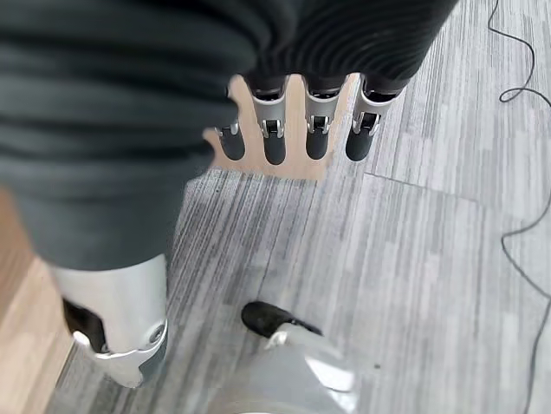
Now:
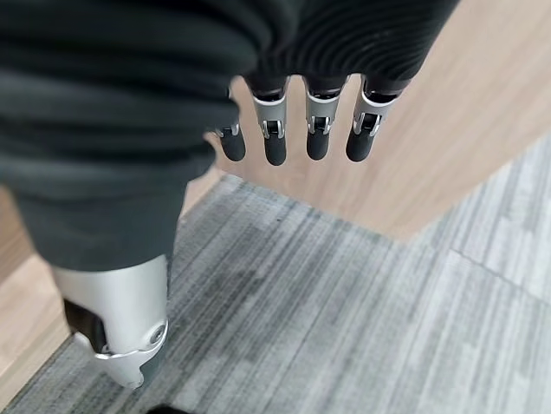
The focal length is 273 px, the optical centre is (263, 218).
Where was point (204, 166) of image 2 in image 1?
on the gripper
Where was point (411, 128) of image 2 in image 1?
hidden
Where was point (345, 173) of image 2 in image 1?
[251, 140]
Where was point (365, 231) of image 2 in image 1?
[292, 179]
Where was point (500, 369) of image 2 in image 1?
[416, 253]
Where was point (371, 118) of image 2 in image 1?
on the gripper
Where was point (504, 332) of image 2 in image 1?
[415, 225]
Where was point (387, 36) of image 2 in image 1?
on the gripper
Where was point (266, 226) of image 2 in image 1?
[208, 199]
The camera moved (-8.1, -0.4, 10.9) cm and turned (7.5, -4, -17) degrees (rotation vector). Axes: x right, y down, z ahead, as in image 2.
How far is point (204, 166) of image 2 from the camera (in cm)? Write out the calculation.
Same point in image 1: it moves with the camera, so can't triangulate
Depth ≈ 6.1 cm
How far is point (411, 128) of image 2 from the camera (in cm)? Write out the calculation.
Same point in image 1: hidden, so can't triangulate
Depth ≈ 32.1 cm
